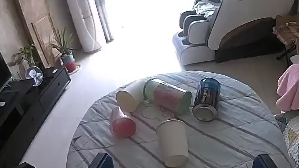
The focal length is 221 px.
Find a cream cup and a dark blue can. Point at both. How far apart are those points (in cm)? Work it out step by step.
Cream cup: pixel (128, 95), depth ≈ 59.9 cm
Dark blue can: pixel (206, 100), depth ≈ 54.9 cm
Gap in the image plane ≈ 21.0 cm
Depth gap = 59.9 - 54.9 = 5.0 cm
Total distance = √(gap in the image plane² + depth gap²) = √(21.0² + 5.0²) = 21.6 cm
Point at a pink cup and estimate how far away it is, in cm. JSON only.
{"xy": [122, 126], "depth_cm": 54.2}
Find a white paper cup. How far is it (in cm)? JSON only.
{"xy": [173, 142], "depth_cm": 46.0}
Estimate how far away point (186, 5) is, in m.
2.891
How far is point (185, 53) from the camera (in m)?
2.095
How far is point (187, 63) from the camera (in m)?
2.168
